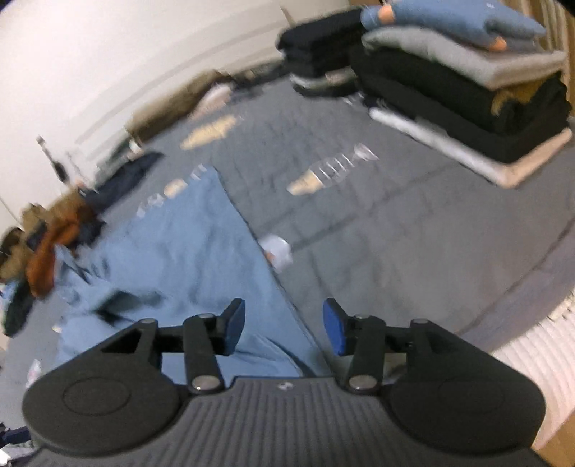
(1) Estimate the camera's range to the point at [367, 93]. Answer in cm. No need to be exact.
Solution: around 41 cm
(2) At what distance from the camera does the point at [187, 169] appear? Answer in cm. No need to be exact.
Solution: around 64 cm
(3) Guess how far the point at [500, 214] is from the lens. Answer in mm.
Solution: around 204 mm
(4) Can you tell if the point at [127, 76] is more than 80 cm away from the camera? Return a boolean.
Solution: true
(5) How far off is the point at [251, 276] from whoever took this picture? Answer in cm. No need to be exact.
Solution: around 28 cm
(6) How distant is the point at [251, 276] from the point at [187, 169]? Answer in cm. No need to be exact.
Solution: around 48 cm
